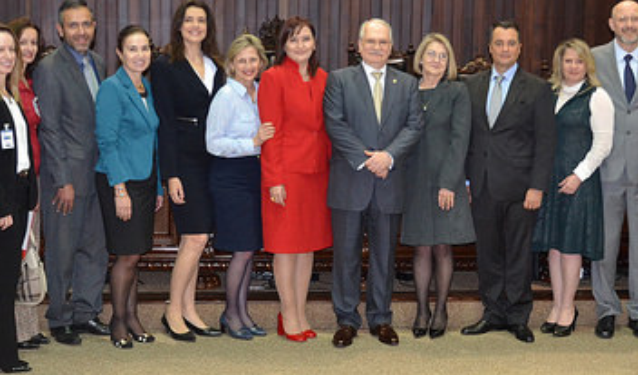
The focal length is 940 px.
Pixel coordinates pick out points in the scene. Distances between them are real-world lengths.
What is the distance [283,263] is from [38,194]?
1151mm

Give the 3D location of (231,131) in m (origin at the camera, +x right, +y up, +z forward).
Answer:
(-0.40, 0.25, 4.28)

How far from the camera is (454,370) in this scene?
4.02 m

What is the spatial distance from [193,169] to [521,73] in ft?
5.38

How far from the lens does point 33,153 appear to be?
4.04 m

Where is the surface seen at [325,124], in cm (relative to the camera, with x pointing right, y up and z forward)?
(3, 29, 431)

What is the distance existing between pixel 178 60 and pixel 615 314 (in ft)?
8.06

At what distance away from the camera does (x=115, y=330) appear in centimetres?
439

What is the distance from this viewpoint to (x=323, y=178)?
14.5 feet

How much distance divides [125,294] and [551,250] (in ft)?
6.86

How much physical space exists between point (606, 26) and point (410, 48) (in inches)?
62.1

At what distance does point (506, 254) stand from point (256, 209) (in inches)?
49.0

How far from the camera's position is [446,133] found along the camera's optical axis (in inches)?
175

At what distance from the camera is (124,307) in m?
4.40

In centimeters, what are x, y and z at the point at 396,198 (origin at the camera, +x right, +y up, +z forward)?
(36, -5, 436)

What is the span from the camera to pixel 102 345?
440 centimetres

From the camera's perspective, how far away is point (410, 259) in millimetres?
5399

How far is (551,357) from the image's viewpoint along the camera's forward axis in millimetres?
4236
